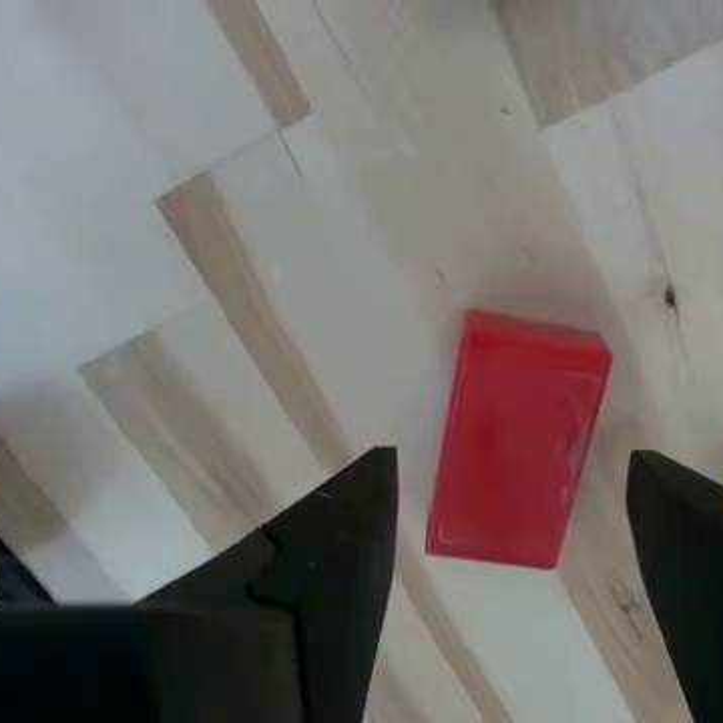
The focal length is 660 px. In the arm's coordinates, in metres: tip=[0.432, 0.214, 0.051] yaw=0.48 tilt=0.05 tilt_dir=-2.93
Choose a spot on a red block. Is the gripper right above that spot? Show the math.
Red block: at (517, 436)
Spot straight below the gripper: (508, 383)
Offset right in the picture ~ 0.002 m
Offset up in the picture ~ -0.013 m
Picture right, in the arm's axes = (cos(yaw), sin(yaw)) = (cos(0.48), sin(0.48)) = (0.887, 0.462)
Picture up, in the arm's axes = (-sin(yaw), cos(yaw)) = (-0.462, 0.887)
Move = offset right * picture right + offset up * picture up = 0.002 * (0.887, 0.462) + (-0.013) * (-0.462, 0.887) = (0.008, -0.011) m
Target = tip + move = (0.432, 0.214) + (0.008, -0.011) = (0.440, 0.203) m
Length of the move = sqrt(0.008**2 + (-0.011)**2) = 0.014 m
Lined up (within 0.02 m)? 0.014 < 0.02, so yes
